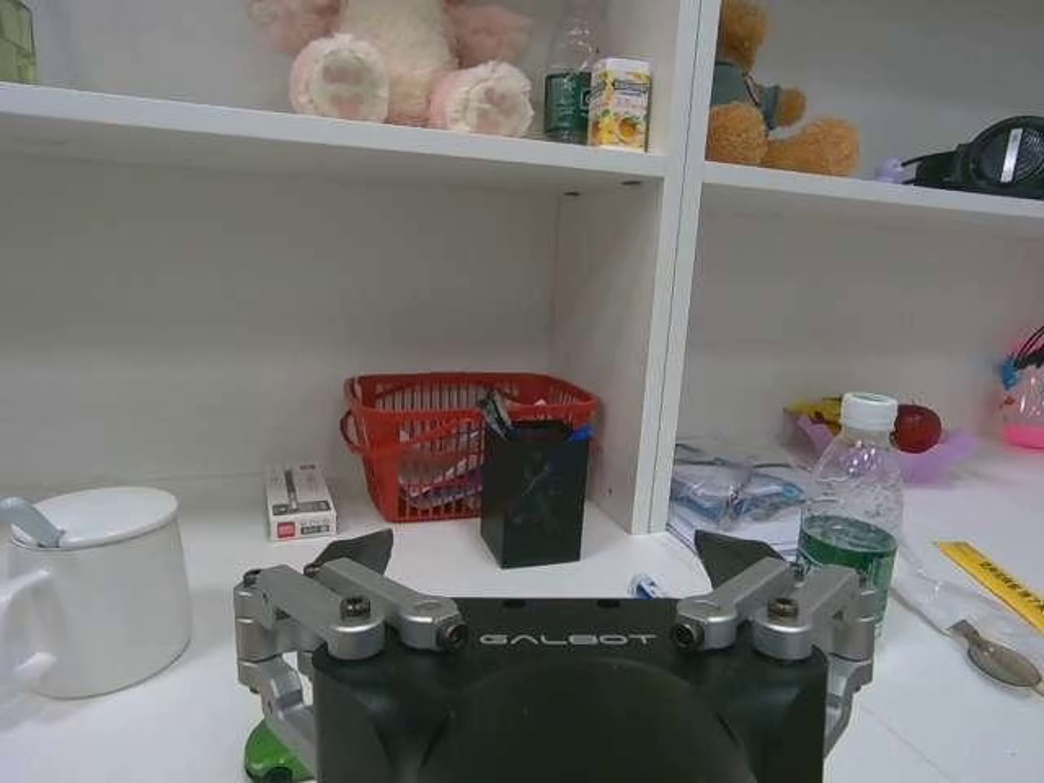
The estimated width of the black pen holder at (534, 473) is 90 millimetres.
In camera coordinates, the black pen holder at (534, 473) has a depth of 530 millimetres.
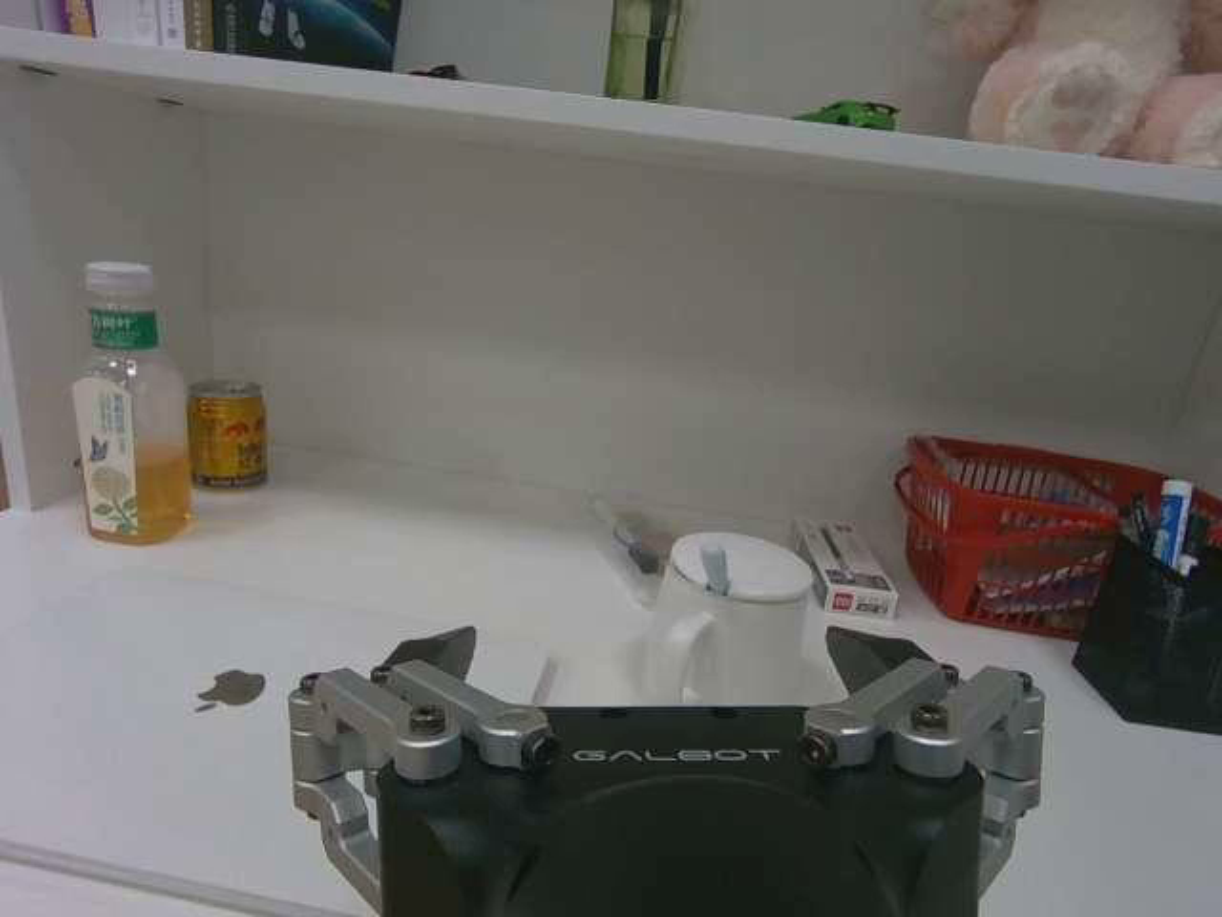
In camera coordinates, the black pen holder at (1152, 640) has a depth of 495 millimetres.
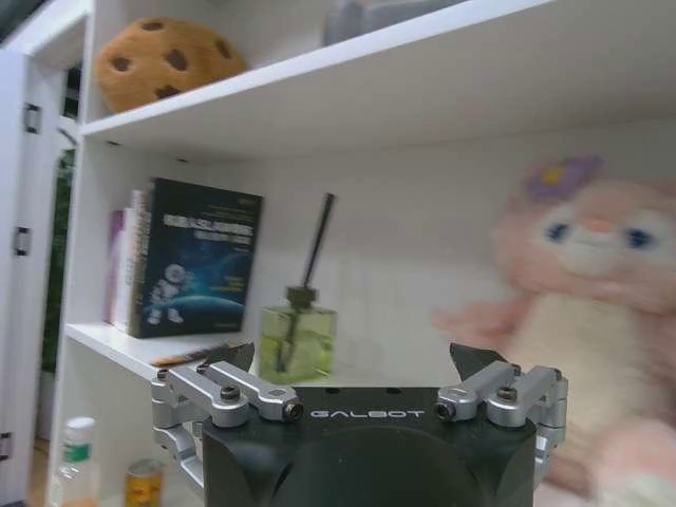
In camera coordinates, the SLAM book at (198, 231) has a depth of 698 millimetres.
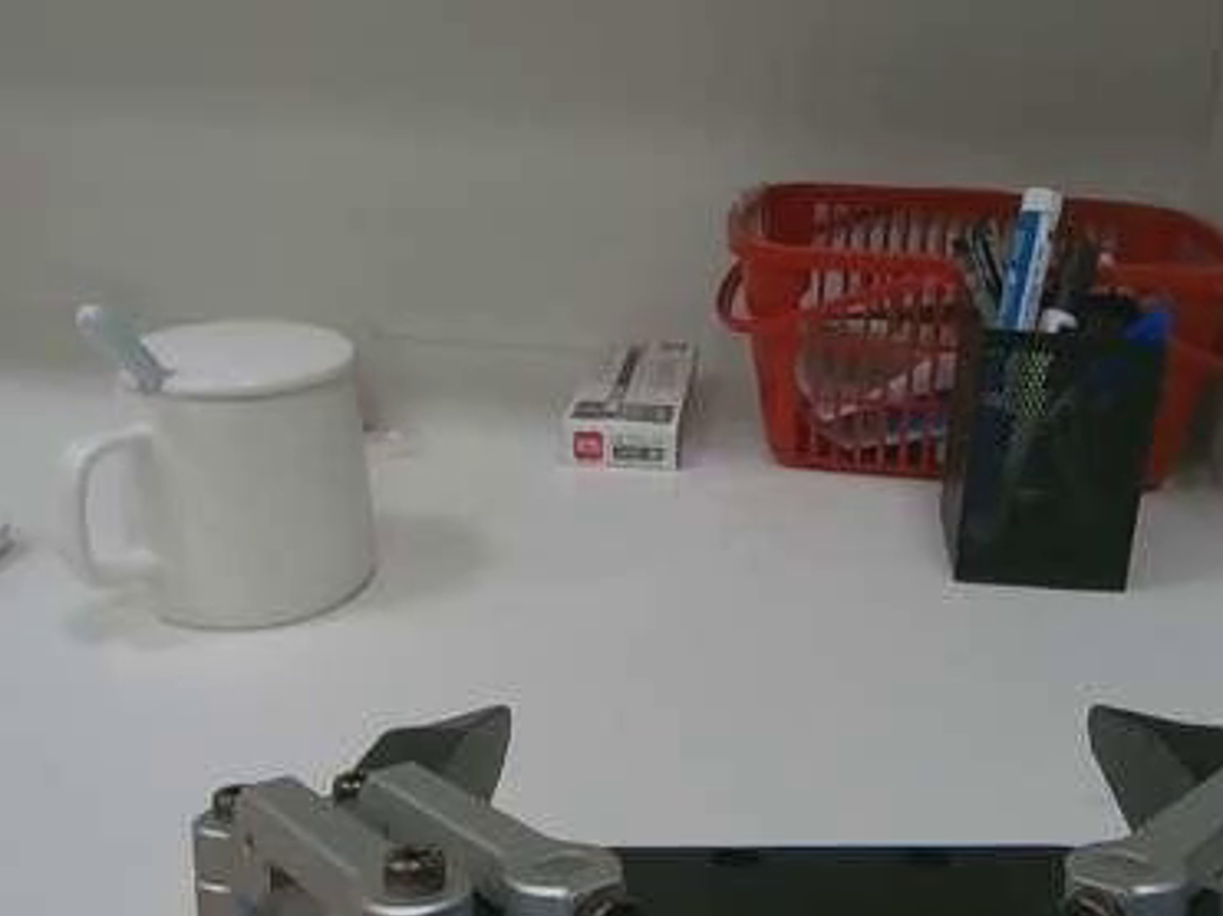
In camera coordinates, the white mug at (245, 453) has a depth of 461 millimetres.
